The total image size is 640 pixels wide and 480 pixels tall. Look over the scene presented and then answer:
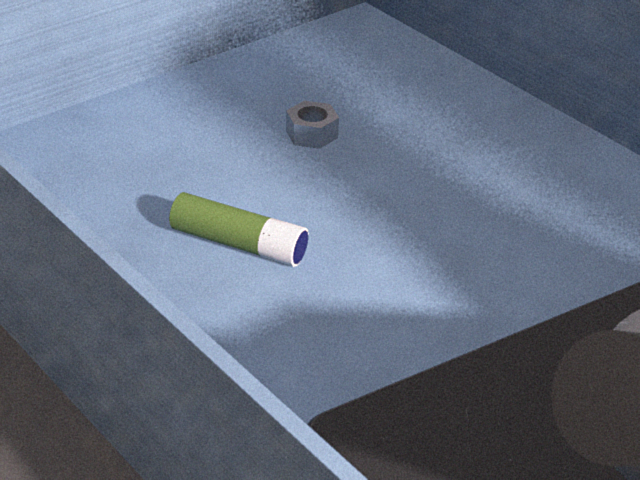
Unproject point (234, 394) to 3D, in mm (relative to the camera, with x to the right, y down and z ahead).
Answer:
(-21, 37, 301)

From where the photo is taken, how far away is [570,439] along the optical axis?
283 millimetres

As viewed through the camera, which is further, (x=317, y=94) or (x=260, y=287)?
(x=317, y=94)

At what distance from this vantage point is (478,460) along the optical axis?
36.7cm

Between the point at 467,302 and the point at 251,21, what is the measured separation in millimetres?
203

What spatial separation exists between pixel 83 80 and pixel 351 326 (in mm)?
181

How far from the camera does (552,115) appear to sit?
53.9cm

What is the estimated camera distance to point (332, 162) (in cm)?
50.5

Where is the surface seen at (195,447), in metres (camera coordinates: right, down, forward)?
(-0.033, 0.055, 0.332)

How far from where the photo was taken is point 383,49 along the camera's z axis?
1.908 feet

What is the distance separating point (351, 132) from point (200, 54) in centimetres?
8.9

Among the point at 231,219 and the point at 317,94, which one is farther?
the point at 317,94

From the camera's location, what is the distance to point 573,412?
283 mm

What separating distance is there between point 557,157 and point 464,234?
0.227 ft

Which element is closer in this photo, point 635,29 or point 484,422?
point 484,422

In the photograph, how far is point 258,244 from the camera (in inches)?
17.55

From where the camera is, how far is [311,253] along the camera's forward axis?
45.7 centimetres

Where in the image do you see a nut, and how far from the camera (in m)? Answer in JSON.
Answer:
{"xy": [312, 124], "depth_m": 0.508}
